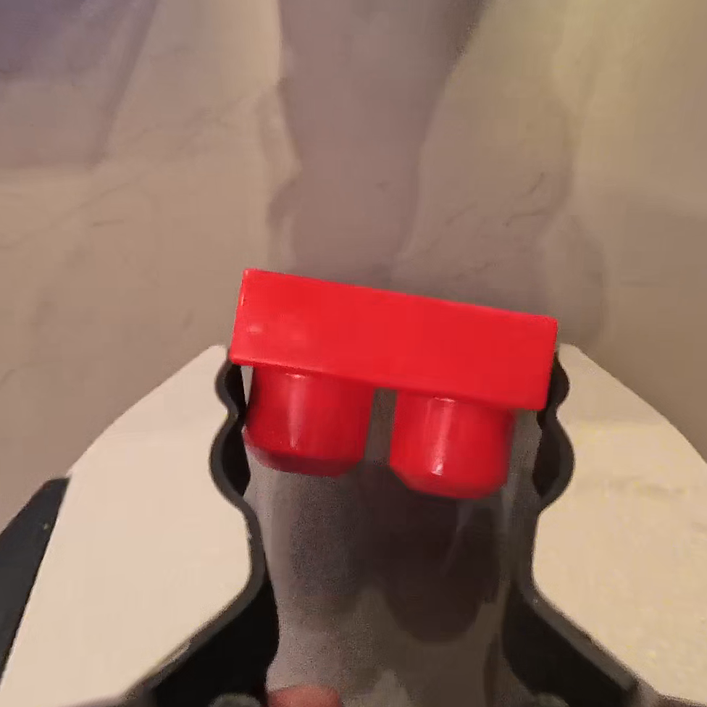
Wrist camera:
Input: Estimate the distance between the camera and the grey bench near (1,266). Answer in metres. Format: JSON
Output: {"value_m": 0.186}
Input: How much further away from here is point (243,339) than point (27,647) (metres)? Format: JSON
Output: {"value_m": 0.050}
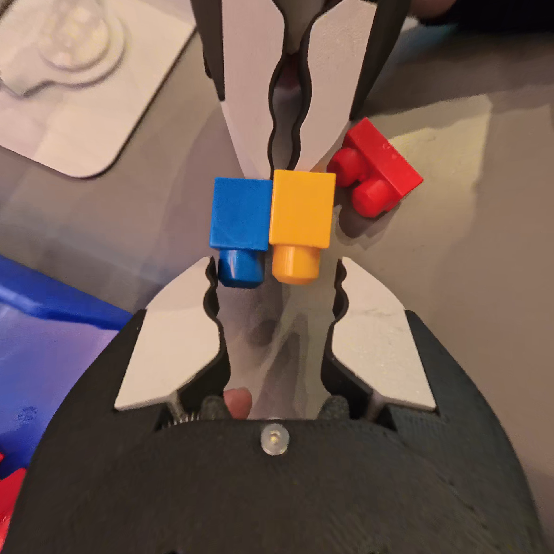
Input: Estimate the distance between the camera and the blue stud near (239,269). Answer in metres. Format: JSON
Output: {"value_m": 0.124}
Input: How much further away from here is the white mat near (75,90) than the red block near (377,170) (metres)? Format: JSON
Output: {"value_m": 0.042}
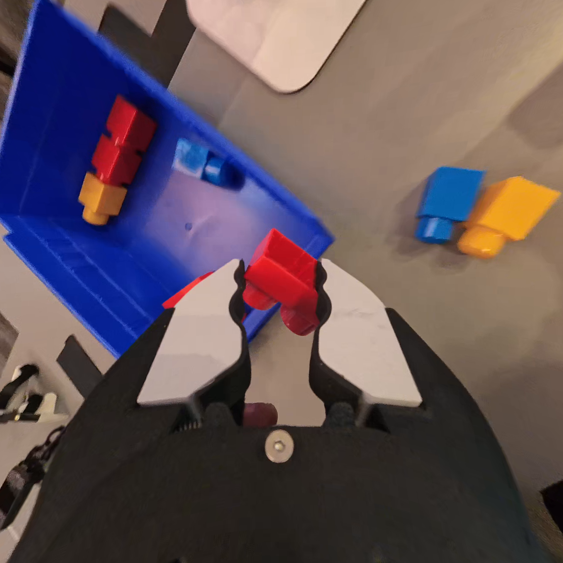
Input: Estimate the distance between the camera and the red two-stud block near (282,280). Answer in metres. Format: JSON
Output: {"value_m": 0.120}
Input: How much further away from here is the blue bin near (61,243) than point (521,204) (metres)? Format: JSON
Output: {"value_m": 0.098}
